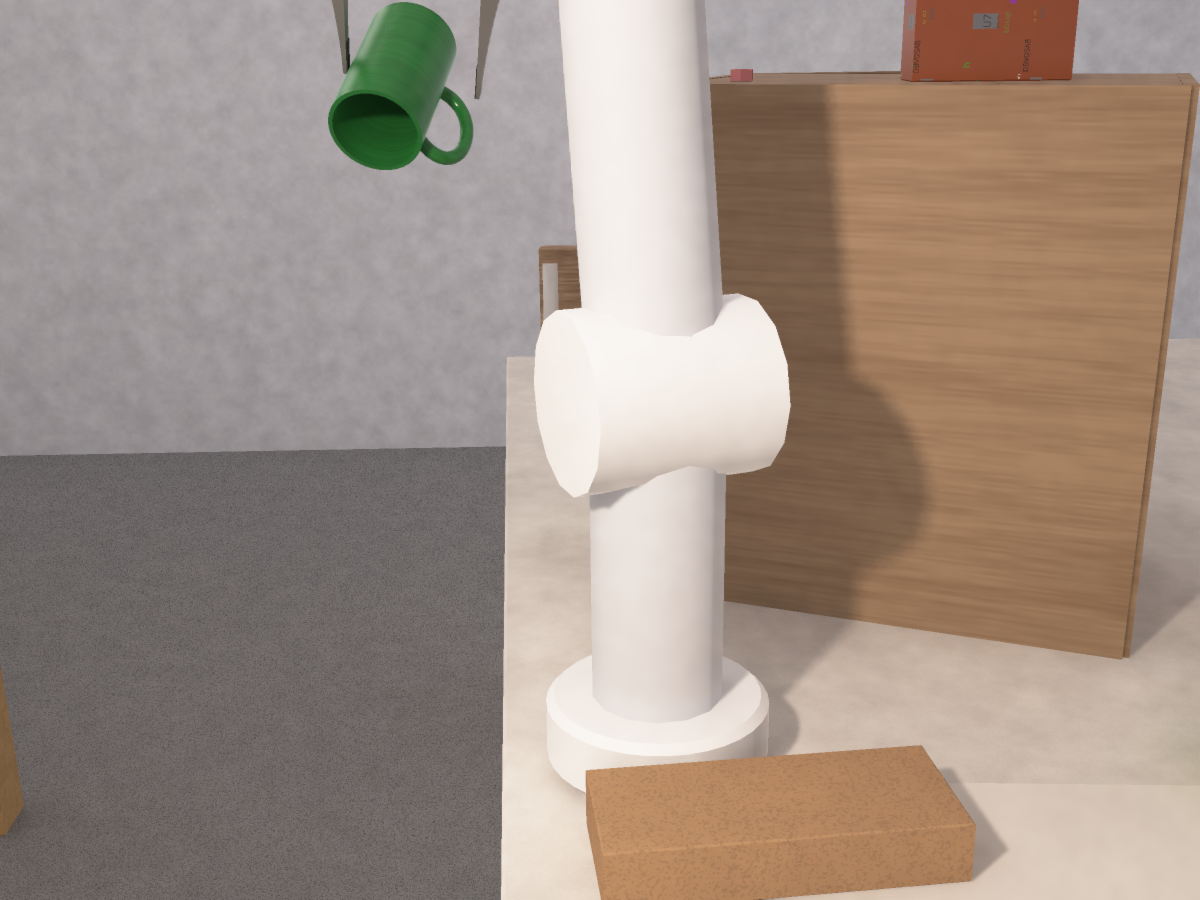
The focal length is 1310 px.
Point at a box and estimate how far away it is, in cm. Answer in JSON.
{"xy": [777, 826], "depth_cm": 54.9}
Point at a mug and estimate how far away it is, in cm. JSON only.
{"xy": [407, 76], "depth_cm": 90.4}
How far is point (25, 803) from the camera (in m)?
2.199
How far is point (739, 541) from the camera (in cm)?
82.1
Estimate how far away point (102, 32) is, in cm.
366.3
